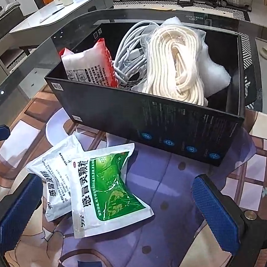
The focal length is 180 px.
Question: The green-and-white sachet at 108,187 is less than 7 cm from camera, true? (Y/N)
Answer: N

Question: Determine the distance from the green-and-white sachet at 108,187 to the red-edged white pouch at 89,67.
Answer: 10.2 cm

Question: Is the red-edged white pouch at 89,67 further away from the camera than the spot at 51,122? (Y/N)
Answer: N

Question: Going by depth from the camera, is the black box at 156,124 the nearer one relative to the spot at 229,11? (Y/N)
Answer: Y

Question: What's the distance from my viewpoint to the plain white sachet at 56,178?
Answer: 15.6 cm

